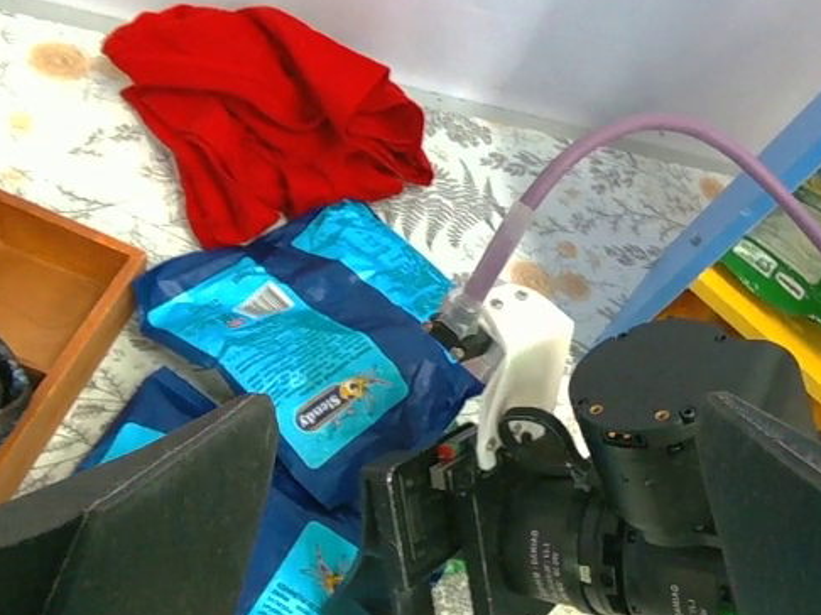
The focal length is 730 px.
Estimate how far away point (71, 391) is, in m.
0.39
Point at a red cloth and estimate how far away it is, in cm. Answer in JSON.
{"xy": [279, 115], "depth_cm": 51.5}
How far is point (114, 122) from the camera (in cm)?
51.2
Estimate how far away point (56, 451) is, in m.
0.39
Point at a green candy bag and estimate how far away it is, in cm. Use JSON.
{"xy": [777, 262], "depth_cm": 47.6}
